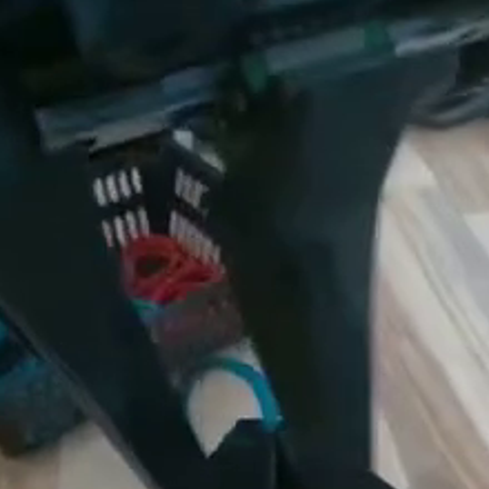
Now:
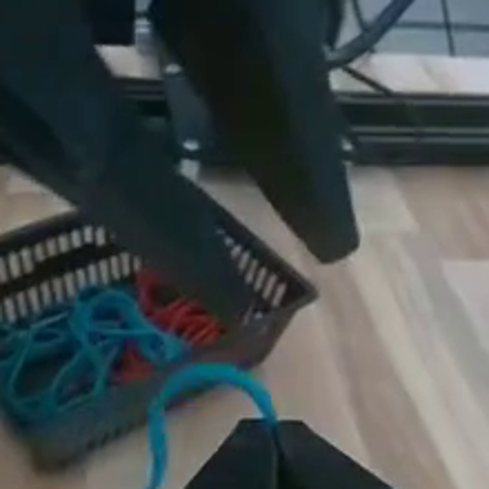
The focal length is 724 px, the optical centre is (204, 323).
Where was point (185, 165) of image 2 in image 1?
[180, 135]
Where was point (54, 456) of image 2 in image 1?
[24, 440]
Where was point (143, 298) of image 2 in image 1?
[129, 271]
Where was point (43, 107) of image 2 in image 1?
moved
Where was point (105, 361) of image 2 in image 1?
hidden
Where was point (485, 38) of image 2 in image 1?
out of view
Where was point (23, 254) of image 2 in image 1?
out of view
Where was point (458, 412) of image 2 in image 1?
out of view
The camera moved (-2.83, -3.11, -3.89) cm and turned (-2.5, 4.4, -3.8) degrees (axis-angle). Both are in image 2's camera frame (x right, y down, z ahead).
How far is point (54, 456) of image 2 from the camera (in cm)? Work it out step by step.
Same point in image 1: (24, 440)
Lens distortion: small
Corrected for the turn = (24, 440) rotated by (2.5, -4.4, 3.8) degrees = (-42, 396)
Disparity in x = -42 - 54 = -96 px
Pixels from centre = -42 - 204 = -246 px
Depth = (focal length * move right - pixels from centre * move ahead) / disparity = (724 * (-2.83) - (-246) * (-3.89)) / (-96) = (-2048.92 - 956.94) / (-96) = -3005.86 / (-96) = 31.3 cm
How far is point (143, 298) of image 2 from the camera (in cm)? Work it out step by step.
Same point in image 1: (129, 271)
Lens distortion: small
Corrected for the turn = (129, 271) rotated by (2.5, -4.4, 3.8) degrees = (77, 232)
Disparity in x = 77 - 143 = -66 px
Pixels from centre = 77 - 204 = -127 px
Depth = (focal length * move right - pixels from centre * move ahead) / disparity = (724 * (-2.83) - (-127) * (-3.89)) / (-66) = (-2048.92 - 494.03) / (-66) = -2542.95 / (-66) = 38.5 cm
